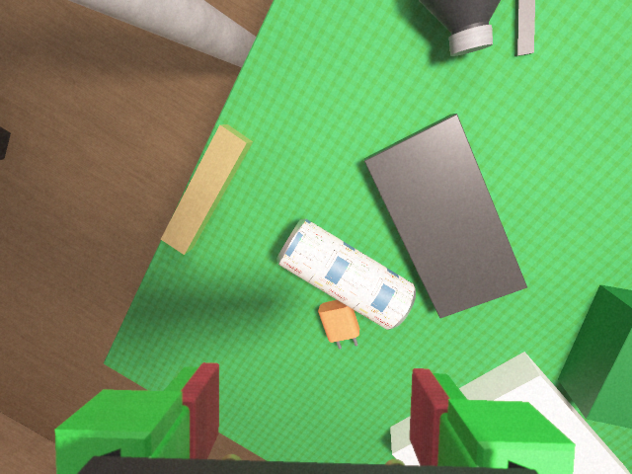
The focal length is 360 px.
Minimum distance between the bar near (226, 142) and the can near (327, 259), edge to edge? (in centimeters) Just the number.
8.2

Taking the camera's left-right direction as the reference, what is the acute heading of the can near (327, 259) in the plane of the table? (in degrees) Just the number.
30

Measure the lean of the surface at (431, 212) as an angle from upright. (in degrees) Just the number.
90

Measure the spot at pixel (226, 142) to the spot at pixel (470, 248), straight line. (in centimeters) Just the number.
25.0

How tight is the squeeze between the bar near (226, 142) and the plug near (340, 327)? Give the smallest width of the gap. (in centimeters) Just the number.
15.4

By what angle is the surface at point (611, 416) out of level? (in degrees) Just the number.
0

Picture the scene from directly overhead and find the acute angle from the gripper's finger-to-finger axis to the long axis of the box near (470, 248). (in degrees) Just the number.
61

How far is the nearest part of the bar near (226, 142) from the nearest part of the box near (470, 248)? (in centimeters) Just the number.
11.2

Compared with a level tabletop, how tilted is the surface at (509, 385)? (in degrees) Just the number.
89

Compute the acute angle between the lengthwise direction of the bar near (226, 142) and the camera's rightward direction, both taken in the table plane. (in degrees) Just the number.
57

